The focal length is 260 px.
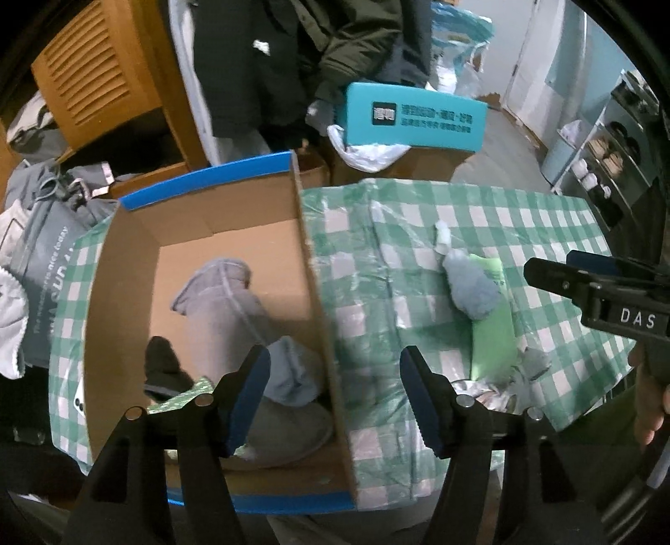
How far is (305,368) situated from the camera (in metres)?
0.188

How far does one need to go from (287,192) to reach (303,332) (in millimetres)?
160

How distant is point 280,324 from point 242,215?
14.5 cm

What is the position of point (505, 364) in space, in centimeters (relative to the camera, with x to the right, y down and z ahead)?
(21.0, 10.1, 25.1)

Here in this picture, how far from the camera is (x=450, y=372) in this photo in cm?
24.8

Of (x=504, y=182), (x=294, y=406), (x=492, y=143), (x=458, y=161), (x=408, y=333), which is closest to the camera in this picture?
(x=294, y=406)

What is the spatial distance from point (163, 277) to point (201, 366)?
164mm

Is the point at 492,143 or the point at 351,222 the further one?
the point at 492,143

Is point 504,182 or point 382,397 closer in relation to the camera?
point 382,397

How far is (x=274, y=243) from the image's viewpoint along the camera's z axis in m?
0.318

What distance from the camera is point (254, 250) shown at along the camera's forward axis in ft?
1.027

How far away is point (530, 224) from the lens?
349mm

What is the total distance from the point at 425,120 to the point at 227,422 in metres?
0.587

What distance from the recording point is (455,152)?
525 millimetres

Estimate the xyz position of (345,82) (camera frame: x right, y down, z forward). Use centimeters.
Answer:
(2.2, -37.3, 37.3)

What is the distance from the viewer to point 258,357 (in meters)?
0.100

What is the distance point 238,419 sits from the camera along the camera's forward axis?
71 millimetres

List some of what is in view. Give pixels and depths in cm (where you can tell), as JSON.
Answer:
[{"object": "open cardboard box", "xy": [310, 268]}, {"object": "wooden cabinet", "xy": [96, 80]}, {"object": "teal box", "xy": [413, 118], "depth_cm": 43.8}]
